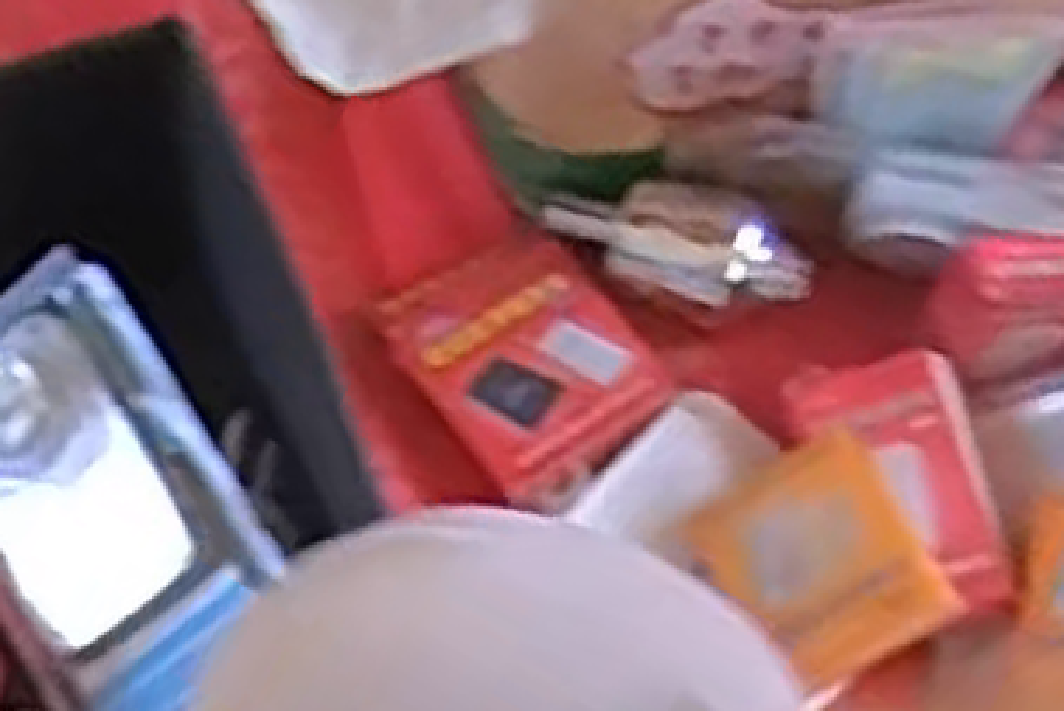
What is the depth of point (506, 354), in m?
0.87
